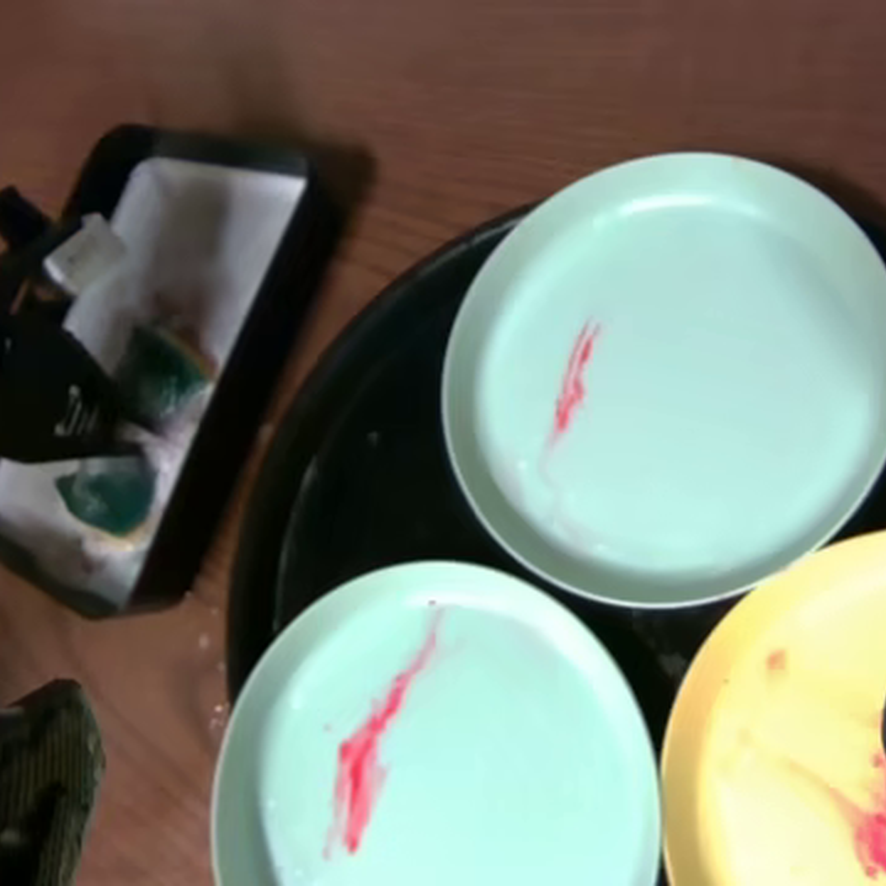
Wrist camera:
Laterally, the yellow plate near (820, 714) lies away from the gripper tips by 5 inches to the right.
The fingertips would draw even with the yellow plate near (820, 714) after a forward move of 6 inches.
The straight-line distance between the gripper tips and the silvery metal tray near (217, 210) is 18 inches.
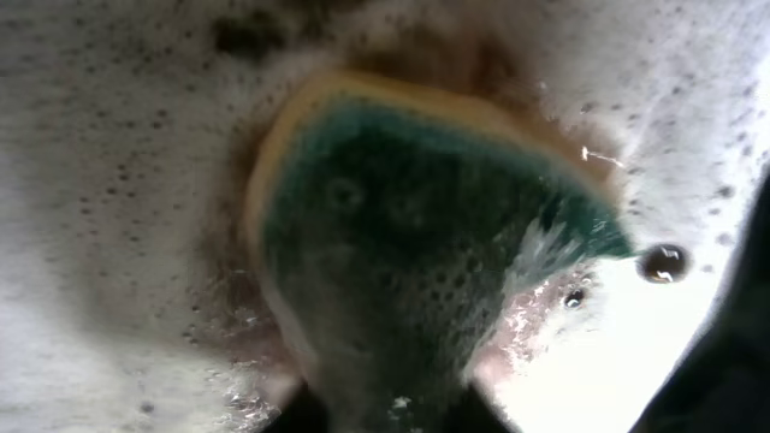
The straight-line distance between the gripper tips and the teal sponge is 2 inches.
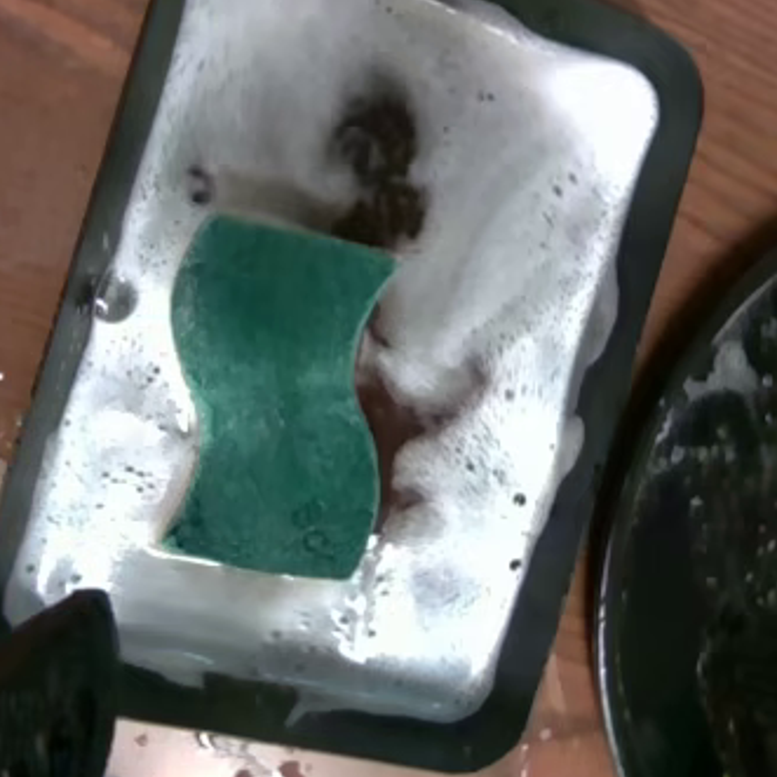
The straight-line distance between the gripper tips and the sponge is 6 inches.
